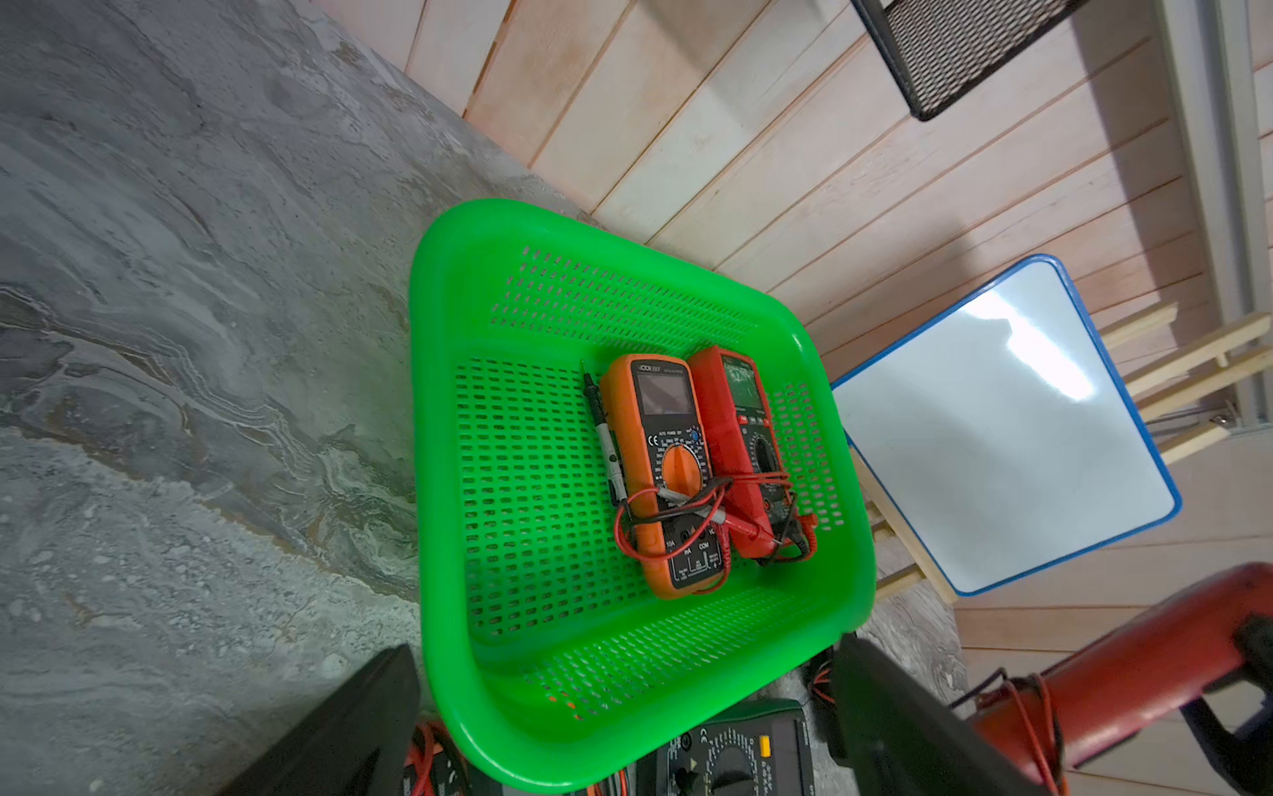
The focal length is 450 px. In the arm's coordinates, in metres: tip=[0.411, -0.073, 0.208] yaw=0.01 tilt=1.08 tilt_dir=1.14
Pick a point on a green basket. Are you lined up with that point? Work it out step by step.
Green basket: at (577, 670)
Going straight down, the gripper lands at: (463, 651)
Gap right in the image ≈ 0.085 m
Gap up in the image ≈ -0.011 m
Image right, in the arm's axes = (cos(yaw), sin(yaw)) = (cos(0.01), sin(0.01)) = (1.000, 0.010)
Image up, in the arm's axes = (-sin(yaw), cos(yaw)) = (-0.010, 1.000)
Move = gap right * image right + gap up * image up = 0.085 * (1.000, 0.010) + (-0.011) * (-0.010, 1.000) = (0.085, -0.010) m
Target = tip + move = (0.411, -0.073) + (0.085, -0.010) = (0.496, -0.083) m
Length of the move = sqrt(0.085^2 + (-0.010)^2) = 0.086 m
Lined up (within 0.02 m)? 0.086 >= 0.02, so no
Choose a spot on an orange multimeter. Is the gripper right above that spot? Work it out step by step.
Orange multimeter: at (647, 388)
Going straight down, the gripper lands at: (463, 651)
Gap right in the image ≈ 0.131 m
Gap up in the image ≈ 0.163 m
Image right, in the arm's axes = (cos(yaw), sin(yaw)) = (cos(0.01), sin(0.01)) = (1.000, 0.010)
Image up, in the arm's axes = (-sin(yaw), cos(yaw)) = (-0.010, 1.000)
Move = gap right * image right + gap up * image up = 0.131 * (1.000, 0.010) + 0.163 * (-0.010, 1.000) = (0.129, 0.164) m
Target = tip + move = (0.411, -0.073) + (0.129, 0.164) = (0.540, 0.091) m
Length of the move = sqrt(0.129^2 + 0.164^2) = 0.209 m
Lined up (within 0.02 m)? 0.209 >= 0.02, so no
